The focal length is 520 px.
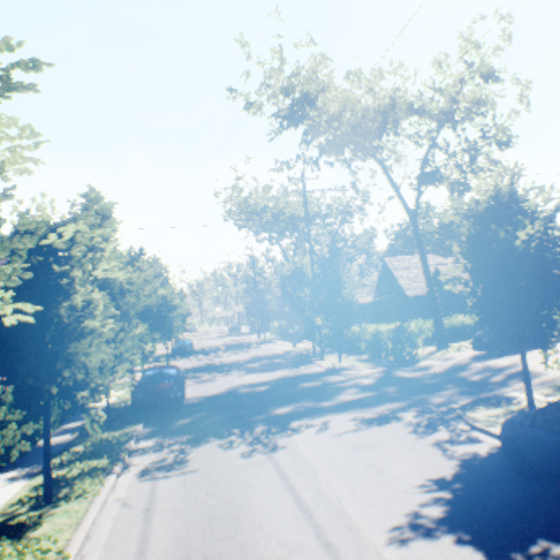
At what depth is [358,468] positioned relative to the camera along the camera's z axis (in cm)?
1150

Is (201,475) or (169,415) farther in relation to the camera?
(169,415)

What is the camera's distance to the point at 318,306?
3015cm

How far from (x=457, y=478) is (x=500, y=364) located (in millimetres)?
13222

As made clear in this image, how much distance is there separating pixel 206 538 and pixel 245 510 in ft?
3.63

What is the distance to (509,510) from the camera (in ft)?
27.9

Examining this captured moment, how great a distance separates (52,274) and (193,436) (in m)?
7.60

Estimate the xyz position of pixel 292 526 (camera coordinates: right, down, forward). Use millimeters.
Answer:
(232, 3927, 9000)

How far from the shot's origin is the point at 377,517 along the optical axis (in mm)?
8920

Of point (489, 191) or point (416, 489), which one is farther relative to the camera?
point (489, 191)

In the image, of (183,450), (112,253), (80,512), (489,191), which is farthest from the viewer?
(112,253)

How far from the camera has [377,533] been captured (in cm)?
833

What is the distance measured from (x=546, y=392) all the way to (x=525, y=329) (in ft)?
20.8

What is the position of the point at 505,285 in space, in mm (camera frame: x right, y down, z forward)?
(5301, 79, 11947)

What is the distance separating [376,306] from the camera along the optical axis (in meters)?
60.8

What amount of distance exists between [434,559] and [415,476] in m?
3.29

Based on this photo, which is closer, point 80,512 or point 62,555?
point 62,555

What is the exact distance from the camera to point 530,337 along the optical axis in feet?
42.6

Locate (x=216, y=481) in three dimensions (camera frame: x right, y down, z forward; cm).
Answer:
(-134, 424, 1192)

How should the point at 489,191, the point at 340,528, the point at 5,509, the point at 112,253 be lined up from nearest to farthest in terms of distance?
the point at 340,528
the point at 5,509
the point at 489,191
the point at 112,253

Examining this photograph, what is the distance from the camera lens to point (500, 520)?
26.9 ft

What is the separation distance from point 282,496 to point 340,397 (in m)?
9.83

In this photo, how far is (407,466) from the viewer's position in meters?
11.2
